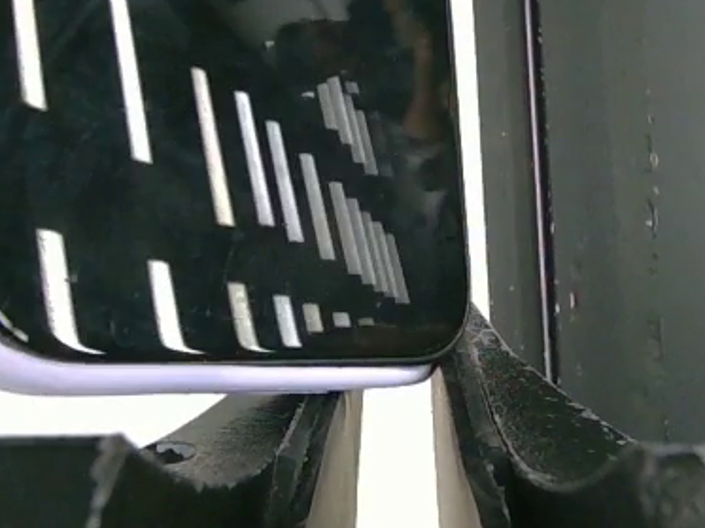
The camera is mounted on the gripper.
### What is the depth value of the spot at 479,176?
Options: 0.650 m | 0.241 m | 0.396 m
0.396 m

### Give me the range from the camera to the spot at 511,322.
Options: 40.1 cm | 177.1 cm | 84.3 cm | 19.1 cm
40.1 cm

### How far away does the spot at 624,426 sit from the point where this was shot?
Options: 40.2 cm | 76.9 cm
40.2 cm

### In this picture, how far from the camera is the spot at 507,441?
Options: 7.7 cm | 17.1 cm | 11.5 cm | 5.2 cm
7.7 cm

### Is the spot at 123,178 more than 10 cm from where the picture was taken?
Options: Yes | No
No

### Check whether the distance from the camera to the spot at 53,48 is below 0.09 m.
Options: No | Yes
Yes

